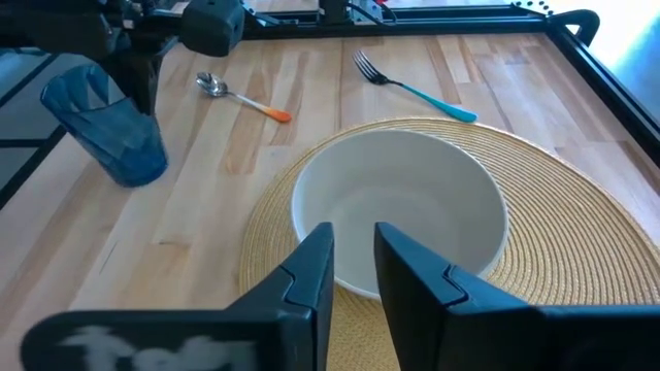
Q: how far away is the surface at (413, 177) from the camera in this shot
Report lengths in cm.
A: 33.6cm.
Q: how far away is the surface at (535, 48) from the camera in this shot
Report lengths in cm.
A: 53.8cm.
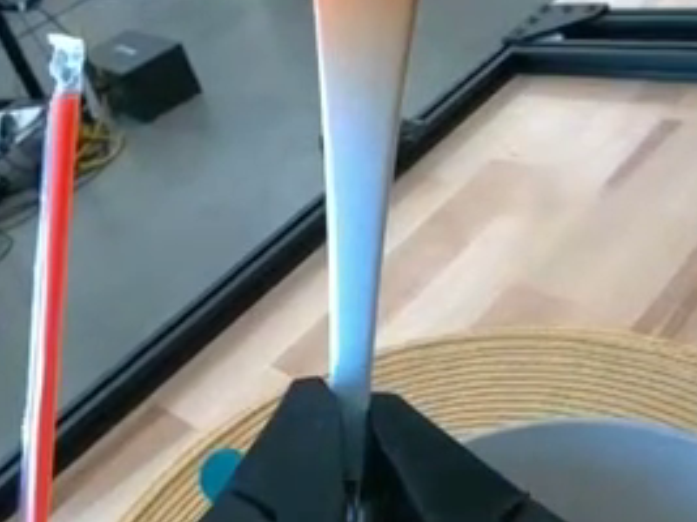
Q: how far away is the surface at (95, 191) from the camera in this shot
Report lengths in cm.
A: 285.7cm.
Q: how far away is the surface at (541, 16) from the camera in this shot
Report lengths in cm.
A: 70.2cm.
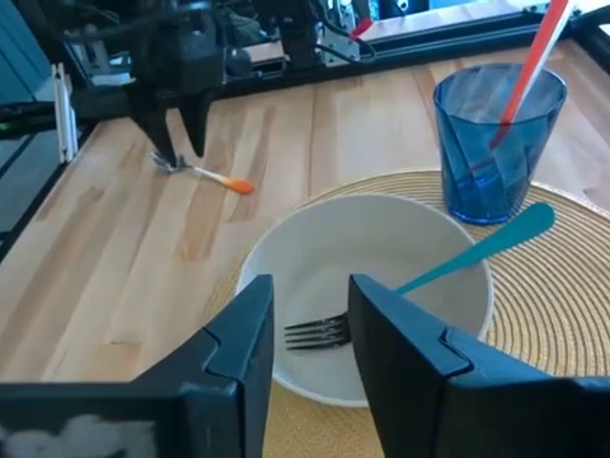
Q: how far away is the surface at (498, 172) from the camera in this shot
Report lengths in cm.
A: 32.5cm.
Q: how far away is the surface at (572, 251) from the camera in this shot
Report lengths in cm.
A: 34.1cm.
